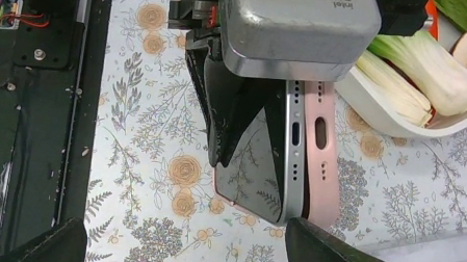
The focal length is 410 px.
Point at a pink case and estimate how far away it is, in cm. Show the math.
Position in the image: (320, 94)
Edge pixels: (307, 155), (335, 154)
Size in pixels = √((335 - 307)² + (155 - 154)²) = 28 px
Physical size ≈ 1.0 cm
Distance = focal length · physical size / size in pixels = 410 · 1.0 / 28 = 14.6 cm
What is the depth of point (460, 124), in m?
0.441
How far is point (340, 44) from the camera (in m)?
0.115
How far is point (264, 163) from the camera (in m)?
0.179
